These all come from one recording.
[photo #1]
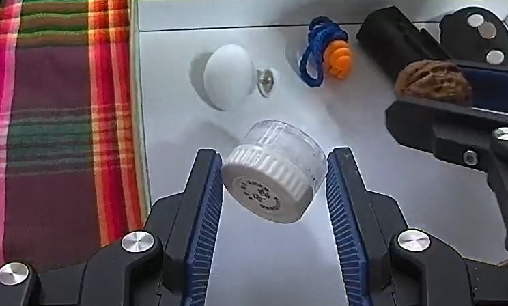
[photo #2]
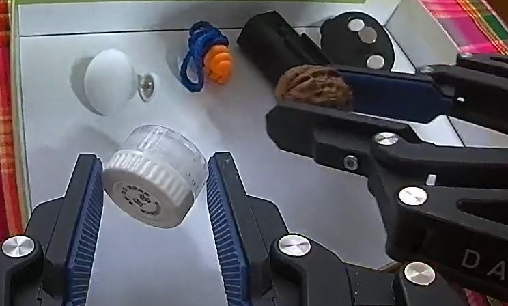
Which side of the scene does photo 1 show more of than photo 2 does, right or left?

left

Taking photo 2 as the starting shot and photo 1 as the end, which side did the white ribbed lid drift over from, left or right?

left

